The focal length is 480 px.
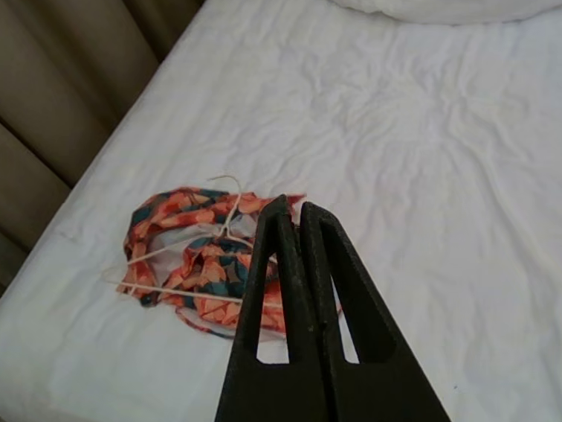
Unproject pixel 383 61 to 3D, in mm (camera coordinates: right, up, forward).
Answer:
(220, 321, 1054)

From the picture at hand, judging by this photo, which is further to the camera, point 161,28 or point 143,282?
point 161,28

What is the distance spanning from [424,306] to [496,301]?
99 millimetres

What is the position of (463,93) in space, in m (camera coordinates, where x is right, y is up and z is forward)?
(0.348, 0.224, 0.939)

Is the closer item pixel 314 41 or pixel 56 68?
pixel 314 41

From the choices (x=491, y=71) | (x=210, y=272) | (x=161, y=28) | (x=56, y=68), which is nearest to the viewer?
(x=210, y=272)

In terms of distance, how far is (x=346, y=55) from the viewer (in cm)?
109.4

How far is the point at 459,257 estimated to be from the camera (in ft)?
2.43

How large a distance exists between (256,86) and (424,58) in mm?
367

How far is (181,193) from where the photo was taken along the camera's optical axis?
0.89m

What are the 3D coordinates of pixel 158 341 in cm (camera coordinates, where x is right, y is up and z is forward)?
(-20.4, -21.6, 77.4)

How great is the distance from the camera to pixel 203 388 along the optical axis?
70.9 cm

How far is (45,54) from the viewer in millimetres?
1393

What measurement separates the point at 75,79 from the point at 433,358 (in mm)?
1395

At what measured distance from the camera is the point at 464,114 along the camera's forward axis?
0.91m

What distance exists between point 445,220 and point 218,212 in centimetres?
37.7

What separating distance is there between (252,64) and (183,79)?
0.17m

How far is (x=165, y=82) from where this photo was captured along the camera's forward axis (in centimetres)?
118.1

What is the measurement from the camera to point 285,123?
1.01 metres

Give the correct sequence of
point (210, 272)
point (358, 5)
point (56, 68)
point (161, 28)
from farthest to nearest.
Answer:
point (161, 28), point (56, 68), point (358, 5), point (210, 272)

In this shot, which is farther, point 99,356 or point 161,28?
point 161,28

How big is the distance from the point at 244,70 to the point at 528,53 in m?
0.60

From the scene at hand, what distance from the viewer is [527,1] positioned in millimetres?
996
